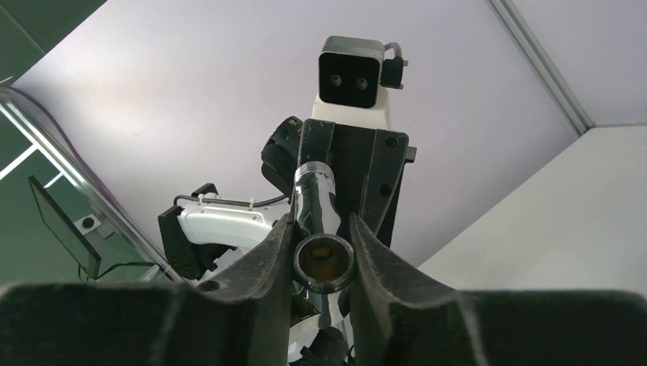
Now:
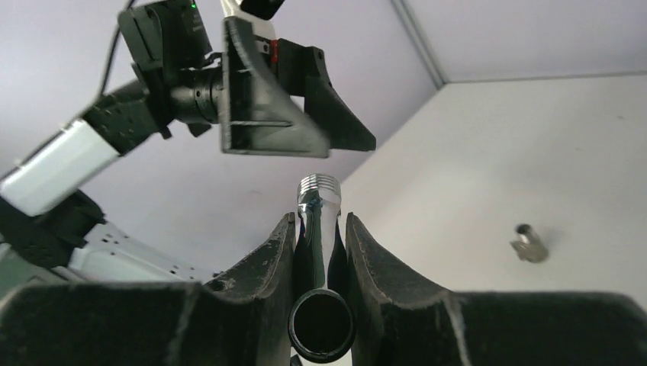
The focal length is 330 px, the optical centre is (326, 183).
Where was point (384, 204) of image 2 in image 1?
[506, 268]
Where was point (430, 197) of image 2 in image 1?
[569, 266]
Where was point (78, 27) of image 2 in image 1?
[226, 91]
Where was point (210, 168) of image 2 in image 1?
hidden
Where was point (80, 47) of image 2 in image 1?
[226, 106]
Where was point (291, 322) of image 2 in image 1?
on the gripper
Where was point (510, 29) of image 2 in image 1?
out of view
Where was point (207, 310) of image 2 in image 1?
on the gripper
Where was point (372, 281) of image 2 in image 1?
on the gripper
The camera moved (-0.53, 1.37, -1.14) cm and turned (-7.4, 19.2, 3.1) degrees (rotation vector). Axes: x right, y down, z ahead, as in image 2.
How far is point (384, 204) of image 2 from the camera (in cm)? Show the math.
Match in image 1: (506, 268)
Lens distortion: small
With the camera's turn undone = (506, 268) rotated by (7.4, -19.2, -3.1) degrees = (381, 211)
Parallax in y = 211 - 204 = 7 px, too small to triangulate
Depth ≈ 67.8 cm
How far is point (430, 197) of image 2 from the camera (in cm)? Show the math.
Match in image 1: (569, 266)
Lens distortion: small
With the camera's turn undone = (569, 266) rotated by (7.4, -19.2, -3.1) degrees = (427, 204)
Parallax in y = 204 - 197 = 7 px, too small to triangulate
Depth ≈ 61.1 cm
